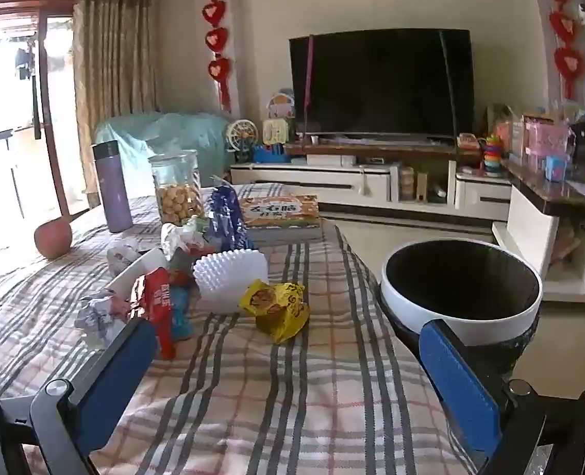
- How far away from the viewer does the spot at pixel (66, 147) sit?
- I'd estimate 206.4 cm.
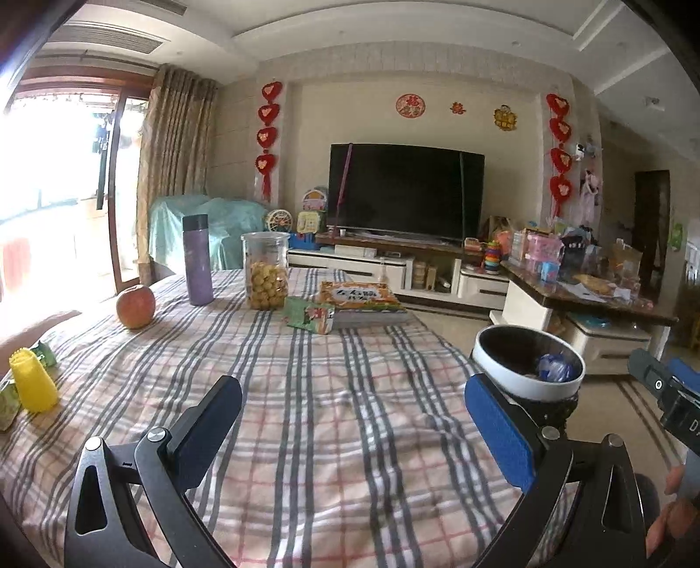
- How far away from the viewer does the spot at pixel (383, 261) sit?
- I'd estimate 189.1 cm.
